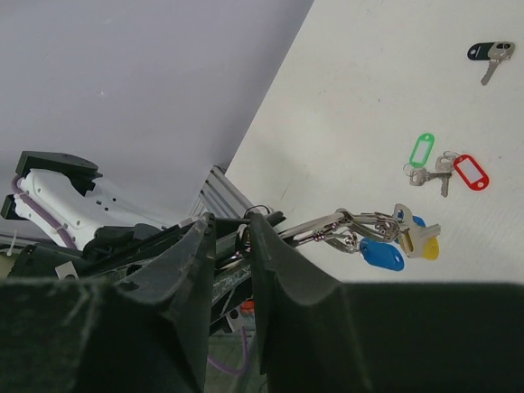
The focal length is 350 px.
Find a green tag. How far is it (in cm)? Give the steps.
Location: (420, 154)
Edges: (415, 167), (428, 133)
Apparent size = √((428 − 415)² + (167 − 133)²) = 36 px
True size ≈ 4.9 cm
Distance = focal length × true size ÷ apparent size = 350 × 4.9 ÷ 36 = 47.6 cm
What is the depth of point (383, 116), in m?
0.527
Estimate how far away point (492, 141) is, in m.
0.401
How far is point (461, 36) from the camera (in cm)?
46.4
